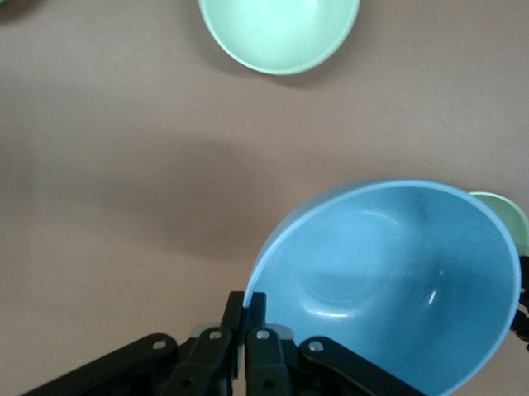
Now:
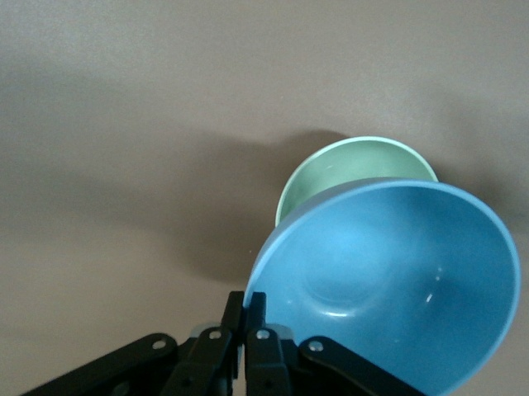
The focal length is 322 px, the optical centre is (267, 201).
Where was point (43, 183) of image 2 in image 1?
[218, 231]
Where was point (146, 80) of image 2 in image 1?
[296, 154]
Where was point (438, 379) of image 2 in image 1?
moved
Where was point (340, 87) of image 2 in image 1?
[439, 149]
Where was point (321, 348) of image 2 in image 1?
on the gripper
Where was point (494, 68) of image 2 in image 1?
out of view
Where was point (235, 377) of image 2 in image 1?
on the gripper
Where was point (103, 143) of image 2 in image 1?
[263, 200]
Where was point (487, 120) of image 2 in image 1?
out of view
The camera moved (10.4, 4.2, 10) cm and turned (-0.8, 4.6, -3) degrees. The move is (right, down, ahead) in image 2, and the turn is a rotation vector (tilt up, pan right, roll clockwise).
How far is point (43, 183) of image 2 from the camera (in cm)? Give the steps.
In image 1: (218, 231)
Lens distortion: small
Without the rotation = (218, 231) rotated by (0.8, -4.6, 3) degrees = (190, 224)
Disparity in x = 190 - 43 = 147 px
Pixels from centre = 190 - 267 = -77 px
Depth = (focal length * move right - pixels from centre * move ahead) / disparity = (322 * 10.4 - (-77) * 10) / 147 = (3348.8 - (-770)) / 147 = 4118.8 / 147 = 28.0 cm
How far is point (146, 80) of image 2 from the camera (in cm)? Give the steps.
In image 1: (296, 154)
Lens distortion: small
Without the rotation = (296, 154) rotated by (0.8, -4.6, 3) degrees = (273, 151)
Disparity in x = 273 - 146 = 127 px
Pixels from centre = 273 - 267 = 6 px
Depth = (focal length * move right - pixels from centre * move ahead) / disparity = (322 * 10.4 - 6 * 10) / 127 = (3348.8 - 60) / 127 = 3288.8 / 127 = 25.9 cm
